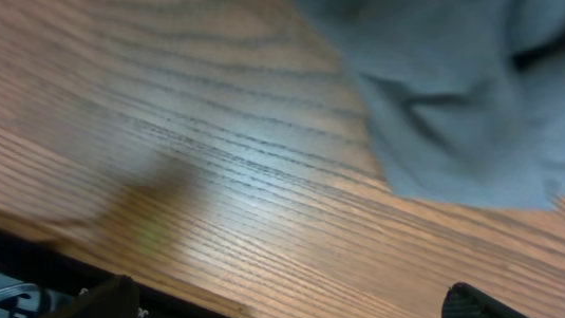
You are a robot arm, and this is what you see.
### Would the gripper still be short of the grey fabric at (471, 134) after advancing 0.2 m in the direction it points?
no

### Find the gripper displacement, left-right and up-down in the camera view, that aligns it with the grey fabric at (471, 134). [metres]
0.094 m to the right, 0.013 m up

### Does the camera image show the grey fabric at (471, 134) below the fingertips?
no

